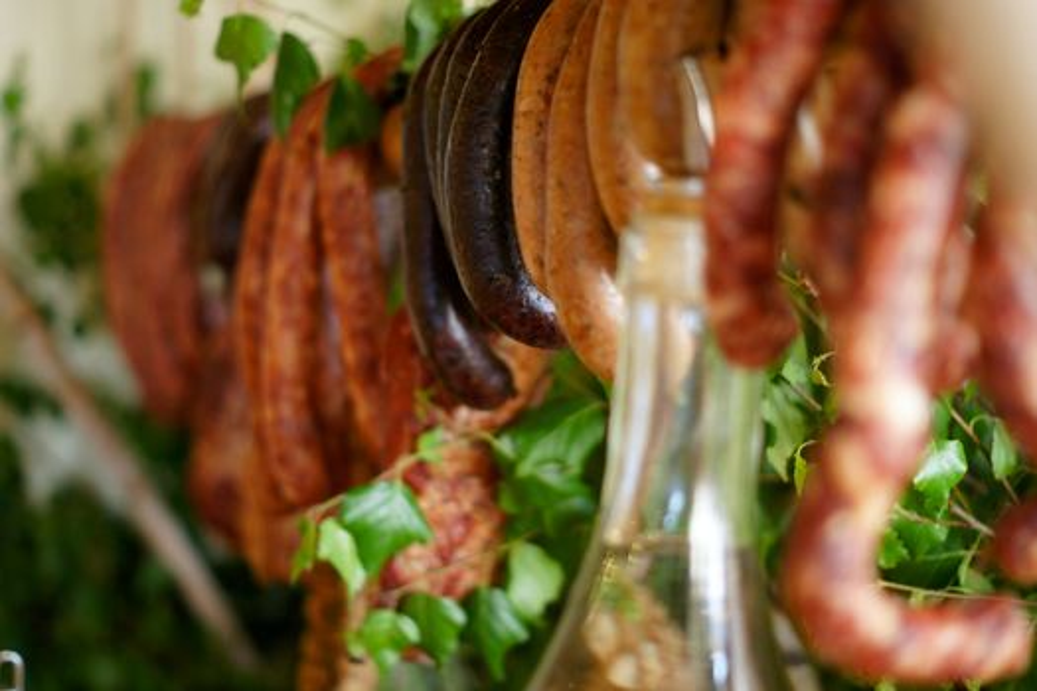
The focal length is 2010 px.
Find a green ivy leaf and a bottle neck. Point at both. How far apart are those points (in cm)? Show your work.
Green ivy leaf: at (291, 79), depth ≈ 121.4 cm
Bottle neck: at (676, 399), depth ≈ 74.5 cm
Gap in the image plane ≈ 26.7 cm
Depth gap = 121.4 − 74.5 = 46.9 cm
Straight-line distance = √(gap in the image plane² + depth gap²) = √(26.7² + 46.9²) = 54.0 cm
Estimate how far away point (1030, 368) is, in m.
0.638
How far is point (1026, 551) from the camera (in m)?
0.663
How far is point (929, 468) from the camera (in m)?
0.945
